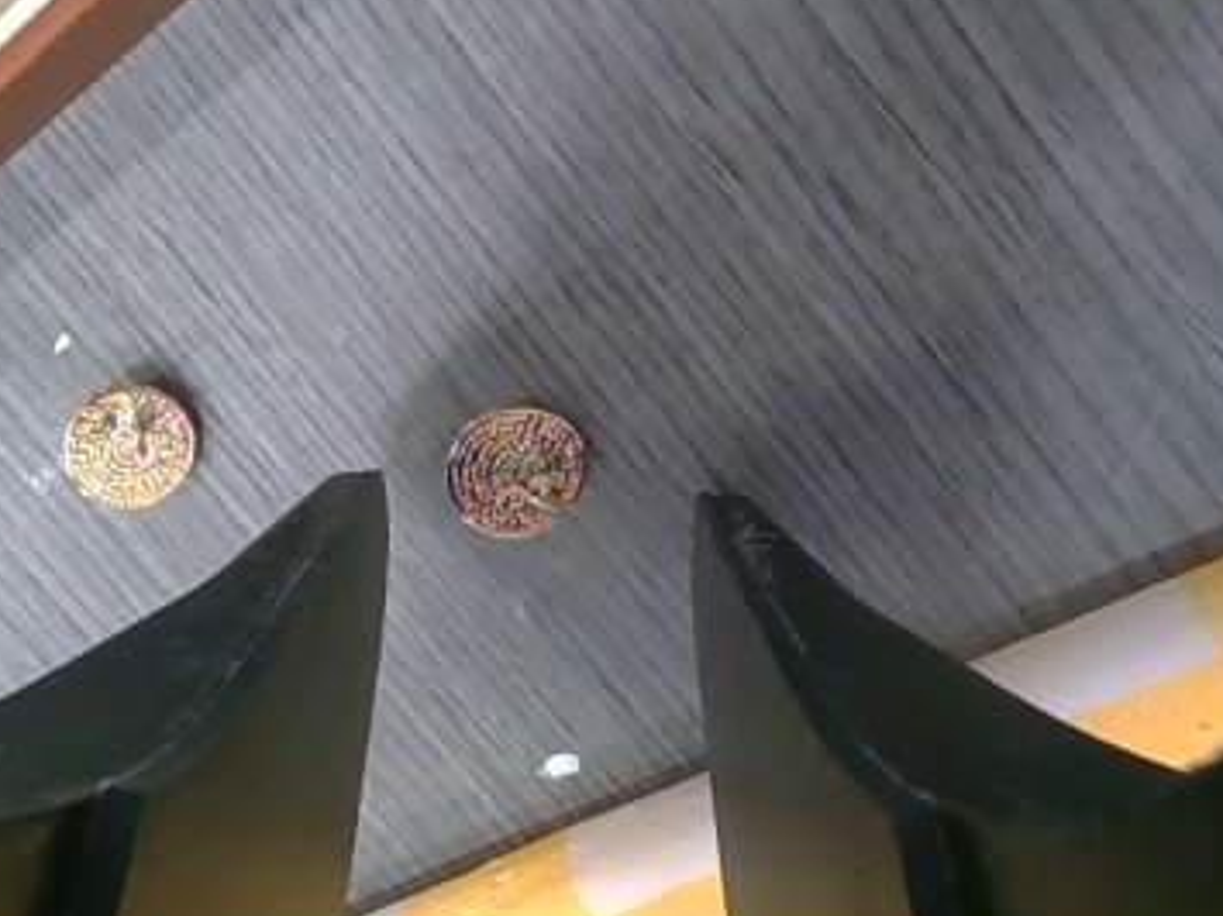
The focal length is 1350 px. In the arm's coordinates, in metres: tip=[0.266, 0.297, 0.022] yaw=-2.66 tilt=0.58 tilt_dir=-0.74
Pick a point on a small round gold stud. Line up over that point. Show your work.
Small round gold stud: pixel (518, 470)
Spot straight below the gripper: (538, 506)
Error right in the image ≈ -0.002 m
Error up in the image ≈ 0.005 m
Image right, in the arm's axes = (cos(yaw), sin(yaw)) = (cos(-2.66), sin(-2.66)) = (-0.886, -0.463)
Image up, in the arm's axes = (-sin(yaw), cos(yaw)) = (0.463, -0.886)
Move = error right × image right + error up × image up = -0.002 × (-0.886, -0.463) + 0.005 × (0.463, -0.886) = (0.004, -0.004) m
Goal = tip + move = (0.266, 0.297) + (0.004, -0.004) = (0.270, 0.293) m
Length of the move = √(0.004² + (-0.004)²) = 0.006 m
Lined up to begin with (within 0.02 m)? 0.006 < 0.02, so yes
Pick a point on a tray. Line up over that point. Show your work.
Tray: pixel (1, 101)
Spot straight below the gripper: (538, 506)
Error right in the image ≈ -0.049 m
Error up in the image ≈ 0.046 m
Image right, in the arm's axes = (cos(yaw), sin(yaw)) = (cos(-2.66), sin(-2.66)) = (-0.886, -0.463)
Image up, in the arm's axes = (-sin(yaw), cos(yaw)) = (0.463, -0.886)
Move = error right × image right + error up × image up = -0.049 × (-0.886, -0.463) + 0.046 × (0.463, -0.886) = (0.065, -0.018) m
Goal = tip + move = (0.266, 0.297) + (0.065, -0.018) = (0.331, 0.279) m
Length of the move = √(0.065² + (-0.018)²) = 0.067 m
Lined up to begin with (within 0.02 m)? 0.067 ≥ 0.02, so no
